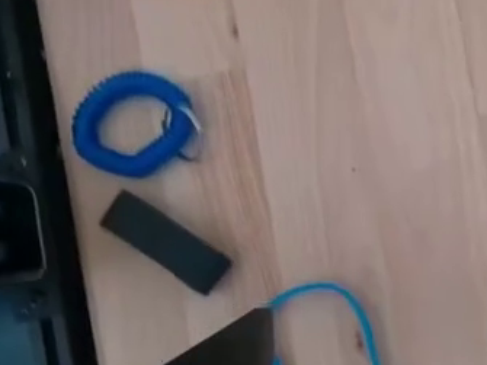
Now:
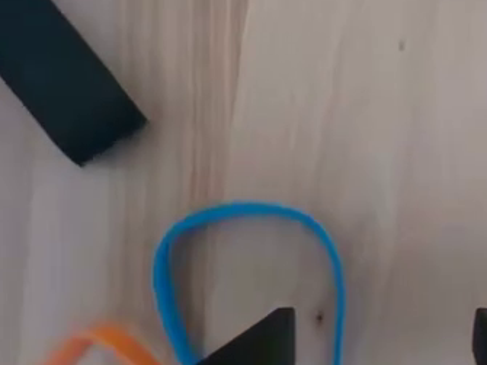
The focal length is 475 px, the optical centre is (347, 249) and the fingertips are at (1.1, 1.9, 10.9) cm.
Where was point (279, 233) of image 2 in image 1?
[319, 300]
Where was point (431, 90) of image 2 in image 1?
[380, 187]
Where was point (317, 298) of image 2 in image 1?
[353, 333]
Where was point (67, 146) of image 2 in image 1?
[198, 287]
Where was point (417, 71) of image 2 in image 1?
[369, 179]
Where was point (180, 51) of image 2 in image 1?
[237, 213]
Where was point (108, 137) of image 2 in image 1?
[216, 276]
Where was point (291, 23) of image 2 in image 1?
[289, 179]
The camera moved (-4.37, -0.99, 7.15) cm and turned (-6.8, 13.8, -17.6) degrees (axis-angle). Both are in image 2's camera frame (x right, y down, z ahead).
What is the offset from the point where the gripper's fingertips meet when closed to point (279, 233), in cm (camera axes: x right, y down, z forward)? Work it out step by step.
Match in image 1: (319, 300)
Lens distortion: small
Without the rotation = (319, 300) rotated by (6.8, -13.8, 17.6) degrees = (196, 216)
Parallax in x = 196 - 279 = -83 px
Pixels from centre = 196 - 347 = -151 px
Depth = (focal length * move right - pixels from centre * move ahead) / parallax = (475 * (-4.37) - (-151) * 7.15) / (-83) = (-2075.75 - (-1079.65)) / (-83) = -996.1 / (-83) = 12.0 cm
Right of the camera = (x - centre x) * depth / focal length = (279 - 347) * 12.0 / 475 = -1.7 cm
Down from the camera = (y - centre y) * depth / focal length = (233 - 249) * 12.0 / 475 = -0.4 cm
Offset = (right, down, depth) - fingertips = (-1.7, -0.4, 12.0) - (1.1, 1.9, 10.9) = (-2.8, -2.3, 1.1) cm
If I closed now, would that point be between the fingertips? no
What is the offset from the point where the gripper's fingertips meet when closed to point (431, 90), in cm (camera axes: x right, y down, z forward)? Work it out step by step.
Match in image 1: (380, 187)
Lens distortion: small
Without the rotation = (380, 187) rotated by (6.8, -13.8, 17.6) degrees = (293, 124)
Parallax in x = 293 - 431 = -138 px
Pixels from centre = 293 - 347 = -54 px
Depth = (focal length * move right - pixels from centre * move ahead) / parallax = (475 * (-4.37) - (-54) * 7.15) / (-138) = (-2075.75 - (-386.1)) / (-138) = -1689.65 / (-138) = 12.2 cm
Right of the camera = (x - centre x) * depth / focal length = (431 - 347) * 12.2 / 475 = 2.2 cm
Down from the camera = (y - centre y) * depth / focal length = (90 - 249) * 12.2 / 475 = -4.1 cm
Offset = (right, down, depth) - fingertips = (2.2, -4.1, 12.2) - (1.1, 1.9, 10.9) = (1.1, -6.0, 1.3) cm
If I closed now, would that point be between the fingertips? no
